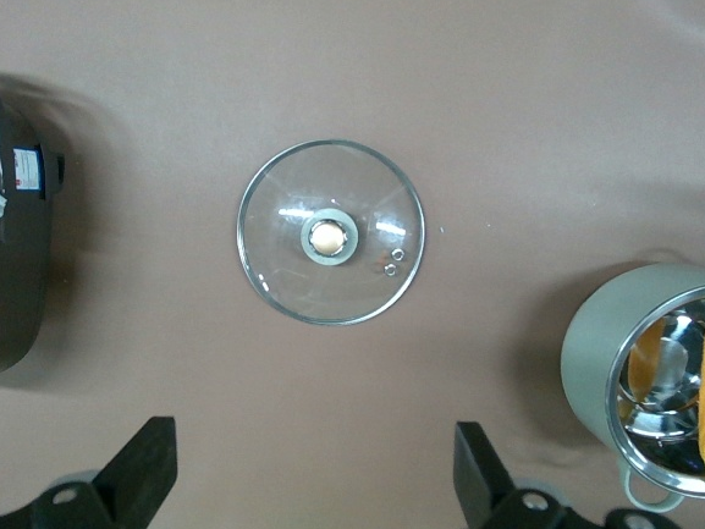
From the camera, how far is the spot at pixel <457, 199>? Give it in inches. Roughly 23.9 in.
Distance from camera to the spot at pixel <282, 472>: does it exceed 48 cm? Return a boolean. true
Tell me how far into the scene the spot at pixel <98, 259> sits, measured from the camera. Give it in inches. It's about 24.6 in away.
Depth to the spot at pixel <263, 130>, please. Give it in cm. The camera is 59.8 cm from the spot at pixel <263, 130>.
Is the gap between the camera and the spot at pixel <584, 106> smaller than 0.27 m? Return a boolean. false
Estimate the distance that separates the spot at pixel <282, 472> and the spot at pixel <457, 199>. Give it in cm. I'd say 44.5 cm.
